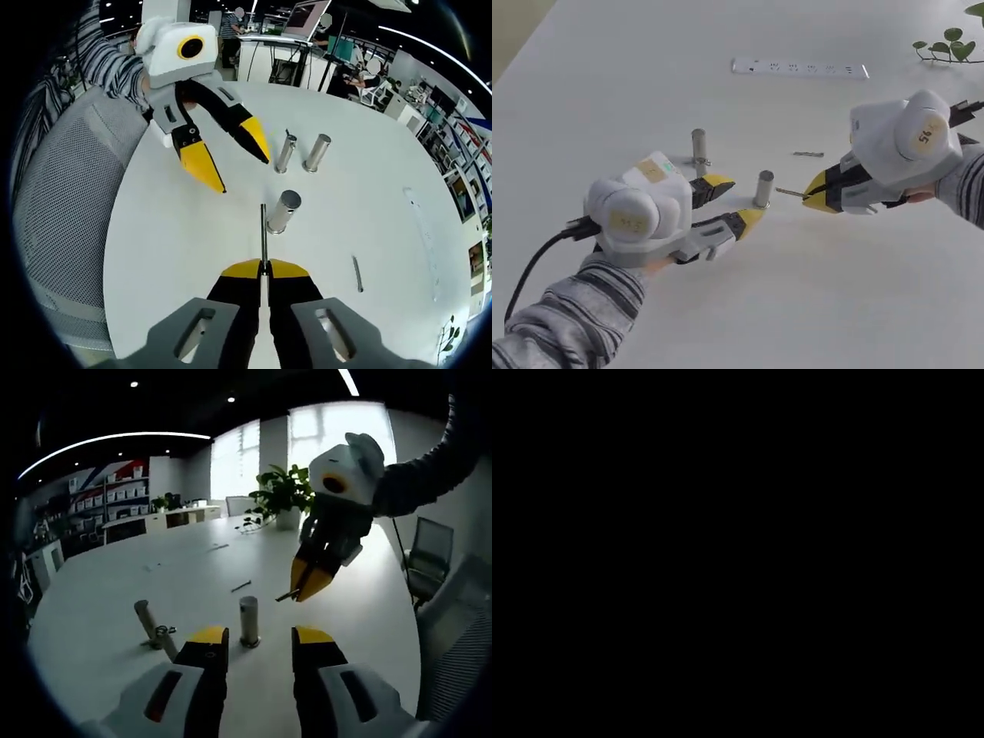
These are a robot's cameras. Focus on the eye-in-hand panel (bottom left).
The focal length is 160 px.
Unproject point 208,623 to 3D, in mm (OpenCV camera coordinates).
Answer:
(-70, 94, 213)

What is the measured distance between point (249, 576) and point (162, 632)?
0.25 m

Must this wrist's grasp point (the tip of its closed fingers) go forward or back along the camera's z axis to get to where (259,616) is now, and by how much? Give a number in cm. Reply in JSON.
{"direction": "forward", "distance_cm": 11.7}

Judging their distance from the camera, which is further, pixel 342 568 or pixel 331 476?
pixel 342 568

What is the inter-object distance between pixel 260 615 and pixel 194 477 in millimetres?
5509

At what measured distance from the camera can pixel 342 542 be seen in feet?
0.53

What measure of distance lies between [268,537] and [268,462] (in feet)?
8.51

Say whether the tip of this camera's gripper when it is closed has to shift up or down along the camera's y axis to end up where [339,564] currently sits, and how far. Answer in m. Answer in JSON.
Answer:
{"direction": "up", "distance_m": 0.051}

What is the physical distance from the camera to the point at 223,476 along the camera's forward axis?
148.24 inches

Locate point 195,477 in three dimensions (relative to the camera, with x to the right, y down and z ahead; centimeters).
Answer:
(-197.3, -259.8, 455.6)

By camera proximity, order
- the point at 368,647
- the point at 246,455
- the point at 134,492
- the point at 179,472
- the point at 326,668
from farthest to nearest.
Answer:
the point at 179,472
the point at 134,492
the point at 246,455
the point at 368,647
the point at 326,668

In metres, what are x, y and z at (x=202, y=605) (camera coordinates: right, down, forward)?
(-0.090, 0.079, 0.252)

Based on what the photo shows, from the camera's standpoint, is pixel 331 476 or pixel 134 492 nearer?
pixel 331 476

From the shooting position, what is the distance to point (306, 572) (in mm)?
181

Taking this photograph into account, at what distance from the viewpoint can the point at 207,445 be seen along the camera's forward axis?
3.89 meters

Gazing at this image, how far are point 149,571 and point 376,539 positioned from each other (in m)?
1.06

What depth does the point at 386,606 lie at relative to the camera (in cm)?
22.5

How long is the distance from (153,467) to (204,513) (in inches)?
121.41

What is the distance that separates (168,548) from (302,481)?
0.71 metres

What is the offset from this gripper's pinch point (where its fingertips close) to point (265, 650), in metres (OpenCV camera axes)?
(0.007, 0.052, 0.056)

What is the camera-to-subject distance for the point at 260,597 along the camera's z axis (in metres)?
0.28

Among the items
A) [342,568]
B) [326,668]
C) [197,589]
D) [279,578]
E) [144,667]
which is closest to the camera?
[326,668]

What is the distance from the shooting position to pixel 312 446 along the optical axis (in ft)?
7.09

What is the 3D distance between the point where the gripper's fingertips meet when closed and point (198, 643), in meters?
0.05

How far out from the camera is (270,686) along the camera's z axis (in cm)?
12.5

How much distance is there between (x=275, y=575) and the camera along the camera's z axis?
0.36 m

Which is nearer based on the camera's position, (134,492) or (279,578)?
(279,578)
